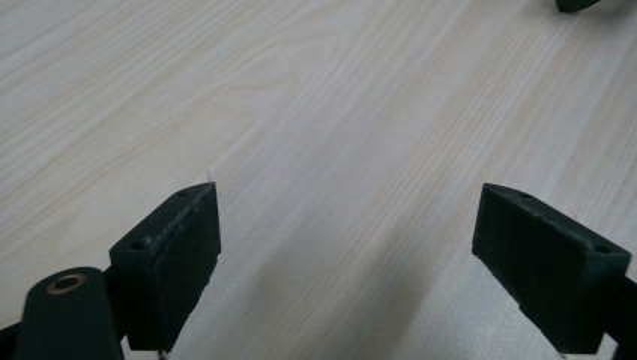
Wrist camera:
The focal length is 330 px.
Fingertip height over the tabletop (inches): 0.9
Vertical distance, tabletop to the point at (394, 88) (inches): 0.0
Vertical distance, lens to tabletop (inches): 5.1
